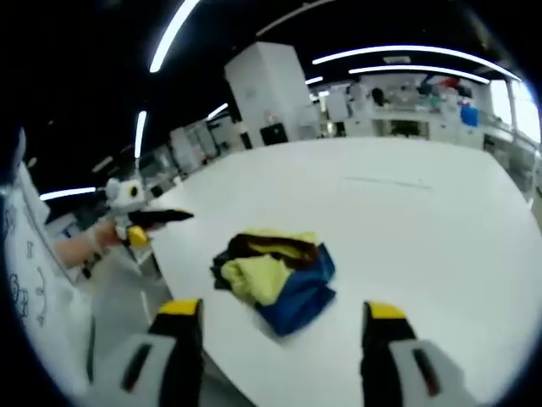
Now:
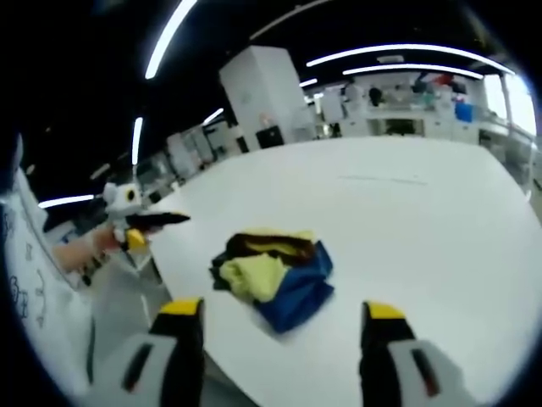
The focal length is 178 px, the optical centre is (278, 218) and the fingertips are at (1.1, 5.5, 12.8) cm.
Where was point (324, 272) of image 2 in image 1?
[327, 276]
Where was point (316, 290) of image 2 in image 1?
[318, 294]
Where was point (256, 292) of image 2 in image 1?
[257, 295]
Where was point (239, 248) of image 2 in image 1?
[241, 248]
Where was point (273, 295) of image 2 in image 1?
[274, 299]
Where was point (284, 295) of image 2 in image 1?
[286, 299]
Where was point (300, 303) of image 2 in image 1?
[301, 307]
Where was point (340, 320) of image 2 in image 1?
[341, 323]
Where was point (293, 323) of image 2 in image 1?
[294, 326]
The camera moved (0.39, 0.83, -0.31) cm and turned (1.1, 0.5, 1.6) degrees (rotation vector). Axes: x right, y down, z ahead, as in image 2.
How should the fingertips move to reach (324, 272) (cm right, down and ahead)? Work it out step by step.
Match in image 1: (327, 276)
Lens distortion: small
With the camera's turn undone = (327, 276) rotated by (-1.1, -0.5, -1.6) degrees = (327, 278)
Parallax in y = 278 - 272 = 6 px, too small to triangulate
Depth ≈ 23.7 cm
Right of the camera ≈ 6.5 cm
Down from the camera ≈ 7.7 cm
From the fingertips = (right, down, depth) - fingertips = (6.5, 7.7, 23.7) - (1.1, 5.5, 12.8) = (5.4, 2.2, 10.9) cm
If I closed now, would that point be between the fingertips? no
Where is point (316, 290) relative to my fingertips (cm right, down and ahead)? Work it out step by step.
Match in image 1: (318, 294)
Lens distortion: small
With the camera's turn undone = (318, 294) rotated by (-1.1, -0.5, -1.6) degrees = (319, 297)
Parallax in y = 297 - 290 = 7 px, too small to triangulate
Depth ≈ 22.8 cm
Right of the camera ≈ 5.2 cm
Down from the camera ≈ 9.9 cm
From the fingertips = (right, down, depth) - fingertips = (5.2, 9.9, 22.8) - (1.1, 5.5, 12.8) = (4.1, 4.4, 10.0) cm
If I closed now, would that point be between the fingertips? no
